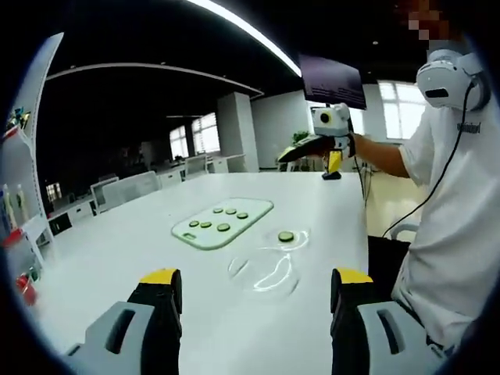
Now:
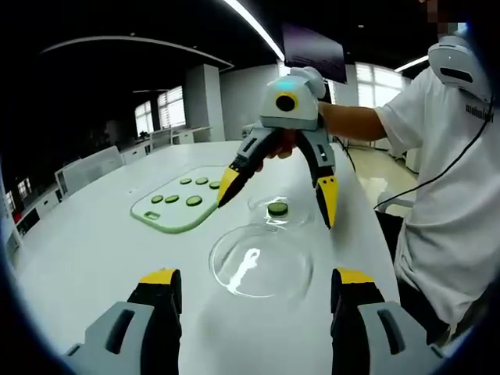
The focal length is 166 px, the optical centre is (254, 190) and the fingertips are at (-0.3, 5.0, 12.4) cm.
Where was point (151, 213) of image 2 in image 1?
[189, 234]
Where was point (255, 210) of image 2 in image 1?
[269, 237]
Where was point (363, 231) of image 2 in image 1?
[352, 252]
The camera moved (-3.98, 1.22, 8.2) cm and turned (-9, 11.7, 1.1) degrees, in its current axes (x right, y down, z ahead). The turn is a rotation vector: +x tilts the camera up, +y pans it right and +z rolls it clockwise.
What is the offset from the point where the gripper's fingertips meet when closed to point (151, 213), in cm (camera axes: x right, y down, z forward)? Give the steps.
Match in image 1: (189, 234)
Lens distortion: too large to triangulate
Depth by eye ~ 26.5 cm
Right of the camera ~ -19.3 cm
Down from the camera ~ 4.4 cm
Offset = (right, down, depth) - fingertips = (-19.3, 4.4, 26.5) - (-0.3, 5.0, 12.4) = (-19.0, -0.6, 14.1) cm
Between the fingers? no
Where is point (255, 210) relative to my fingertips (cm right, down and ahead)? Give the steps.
Match in image 1: (269, 237)
Lens distortion: small
Corrected for the turn = (269, 237) rotated by (9, -11.7, -1.1) degrees = (236, 210)
Parallax in x = 236 - 255 = -19 px
Pixels from centre = 236 - 254 = -18 px
Depth = (focal length * move right - pixels from centre * move ahead) / parallax = (166 * (-3.98) - (-18) * 8.2) / (-19) = (-660.68 - (-147.6)) / (-19) = -513.08 / (-19) = 27.0 cm
Right of the camera = (x - centre x) * depth / focal length = (255 - 254) * 27.0 / 166 = 0.2 cm
Down from the camera = (y - centre y) * depth / focal length = (210 - 190) * 27.0 / 166 = 3.3 cm
Offset = (right, down, depth) - fingertips = (0.2, 3.3, 27.0) - (-0.3, 5.0, 12.4) = (0.5, -1.7, 14.6) cm
Between the fingers? no
